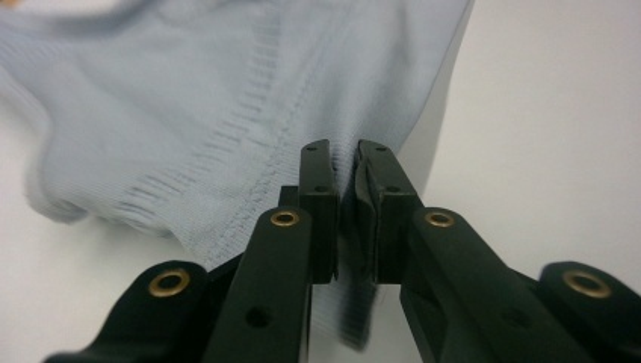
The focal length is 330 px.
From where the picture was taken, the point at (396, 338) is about 117 mm away.
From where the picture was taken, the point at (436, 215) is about 75 mm away.
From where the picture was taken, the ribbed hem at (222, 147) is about 157 mm away.
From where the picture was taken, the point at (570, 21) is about 187 mm away.
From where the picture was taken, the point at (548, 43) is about 181 mm away.
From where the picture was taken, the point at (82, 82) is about 180 mm away.
